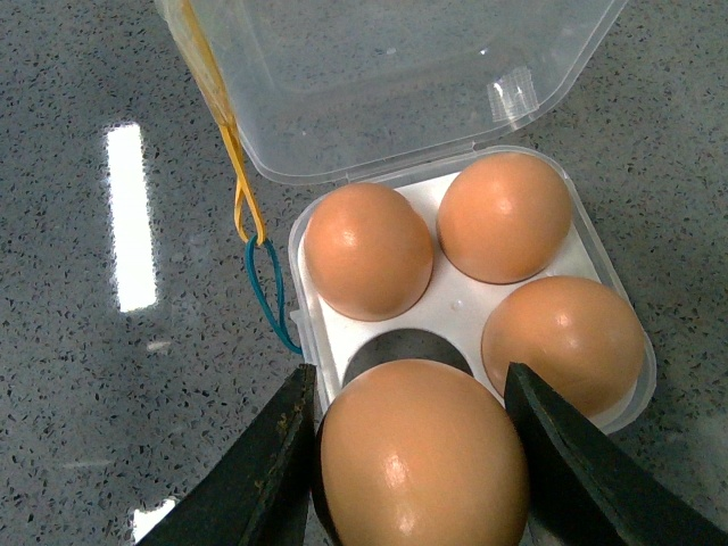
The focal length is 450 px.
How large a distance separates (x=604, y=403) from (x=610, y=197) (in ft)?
0.353

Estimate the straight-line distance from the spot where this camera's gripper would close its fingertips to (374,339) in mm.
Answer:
46

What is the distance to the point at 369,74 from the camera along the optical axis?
0.740 ft

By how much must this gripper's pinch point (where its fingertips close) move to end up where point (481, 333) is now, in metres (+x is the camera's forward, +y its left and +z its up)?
(0.043, -0.029, 0.005)

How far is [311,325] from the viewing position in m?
0.144

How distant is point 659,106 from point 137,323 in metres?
0.247

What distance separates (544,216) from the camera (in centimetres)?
12.7

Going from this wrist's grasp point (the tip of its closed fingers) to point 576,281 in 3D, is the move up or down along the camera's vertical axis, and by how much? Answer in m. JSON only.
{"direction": "up", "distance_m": 0.022}

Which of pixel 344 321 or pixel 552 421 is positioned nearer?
pixel 552 421

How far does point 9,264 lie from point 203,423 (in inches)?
4.64

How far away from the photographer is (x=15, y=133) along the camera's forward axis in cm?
22.3

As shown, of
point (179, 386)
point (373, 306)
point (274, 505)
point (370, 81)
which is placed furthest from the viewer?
point (370, 81)

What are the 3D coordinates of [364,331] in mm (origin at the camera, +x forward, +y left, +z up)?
(146, 0, -17)

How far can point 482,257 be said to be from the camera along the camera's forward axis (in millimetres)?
137

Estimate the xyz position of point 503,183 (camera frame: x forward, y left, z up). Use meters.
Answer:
(0.127, -0.039, 0.027)

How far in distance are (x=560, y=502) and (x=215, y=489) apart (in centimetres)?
5.4

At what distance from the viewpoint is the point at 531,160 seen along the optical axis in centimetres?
13.0

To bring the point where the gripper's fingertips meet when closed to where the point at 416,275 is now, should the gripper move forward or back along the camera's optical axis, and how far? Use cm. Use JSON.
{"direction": "forward", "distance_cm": 3.6}

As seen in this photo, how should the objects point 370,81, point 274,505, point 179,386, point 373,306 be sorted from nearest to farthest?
point 274,505 → point 373,306 → point 179,386 → point 370,81

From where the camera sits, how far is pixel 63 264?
196 mm

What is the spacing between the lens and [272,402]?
83mm

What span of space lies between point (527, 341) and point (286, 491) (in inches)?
2.94

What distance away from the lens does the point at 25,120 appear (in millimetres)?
226

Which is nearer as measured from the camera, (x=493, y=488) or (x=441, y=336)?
(x=493, y=488)

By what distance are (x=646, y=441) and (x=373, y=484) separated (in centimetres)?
12.9

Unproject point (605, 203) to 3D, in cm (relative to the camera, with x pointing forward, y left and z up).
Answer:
(18.9, -10.1, 3.2)

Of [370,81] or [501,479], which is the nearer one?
[501,479]
